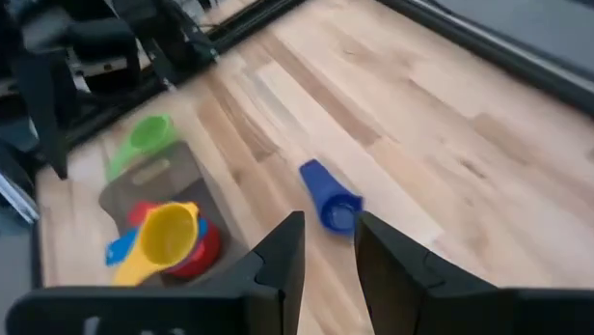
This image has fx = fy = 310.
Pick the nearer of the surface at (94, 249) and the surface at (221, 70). surface at (94, 249)
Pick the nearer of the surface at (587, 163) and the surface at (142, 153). surface at (587, 163)
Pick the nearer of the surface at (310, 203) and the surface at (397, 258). surface at (397, 258)
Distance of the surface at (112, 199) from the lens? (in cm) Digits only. 41.9
